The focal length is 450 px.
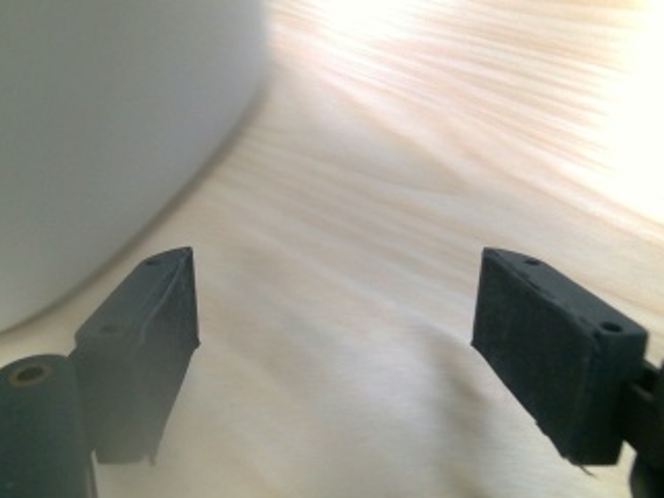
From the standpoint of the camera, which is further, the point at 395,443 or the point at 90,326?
the point at 395,443

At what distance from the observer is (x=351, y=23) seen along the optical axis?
198mm

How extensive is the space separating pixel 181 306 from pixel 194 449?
0.159 ft

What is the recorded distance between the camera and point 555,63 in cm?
18.5

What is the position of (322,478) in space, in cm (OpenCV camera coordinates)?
(-0.2, 5.7, 11.2)

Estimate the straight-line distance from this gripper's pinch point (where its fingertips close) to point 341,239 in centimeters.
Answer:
3.5

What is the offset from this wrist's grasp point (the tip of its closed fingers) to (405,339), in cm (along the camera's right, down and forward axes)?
(2.1, 1.9, 1.8)

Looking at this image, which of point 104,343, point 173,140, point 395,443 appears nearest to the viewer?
point 104,343

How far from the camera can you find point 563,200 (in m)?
0.153

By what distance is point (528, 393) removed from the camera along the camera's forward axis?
0.086 meters

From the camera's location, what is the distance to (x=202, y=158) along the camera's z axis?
0.523 feet

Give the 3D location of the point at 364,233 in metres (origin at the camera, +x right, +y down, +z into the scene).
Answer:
(0.010, -0.005, 0.147)

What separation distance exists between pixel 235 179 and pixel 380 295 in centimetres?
6.6

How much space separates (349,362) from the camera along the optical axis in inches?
5.00

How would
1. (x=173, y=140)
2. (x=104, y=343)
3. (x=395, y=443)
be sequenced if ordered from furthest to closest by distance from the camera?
(x=173, y=140), (x=395, y=443), (x=104, y=343)

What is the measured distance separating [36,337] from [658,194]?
20.1 centimetres

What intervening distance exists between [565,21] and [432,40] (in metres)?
0.056

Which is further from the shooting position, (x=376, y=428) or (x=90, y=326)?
(x=376, y=428)

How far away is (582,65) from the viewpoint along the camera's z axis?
0.603 feet

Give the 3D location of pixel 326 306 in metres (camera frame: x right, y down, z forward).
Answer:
(-0.002, 0.017, 0.135)

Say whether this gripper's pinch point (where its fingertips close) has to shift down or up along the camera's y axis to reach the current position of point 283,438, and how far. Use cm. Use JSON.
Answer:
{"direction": "down", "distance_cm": 4.3}

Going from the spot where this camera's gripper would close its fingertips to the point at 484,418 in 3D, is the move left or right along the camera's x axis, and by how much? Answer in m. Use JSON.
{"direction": "right", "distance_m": 0.040}

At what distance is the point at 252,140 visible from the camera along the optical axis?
0.546 feet

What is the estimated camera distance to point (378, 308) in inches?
5.31

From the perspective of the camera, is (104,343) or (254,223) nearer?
(104,343)

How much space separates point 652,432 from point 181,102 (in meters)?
0.146

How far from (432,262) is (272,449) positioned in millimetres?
72
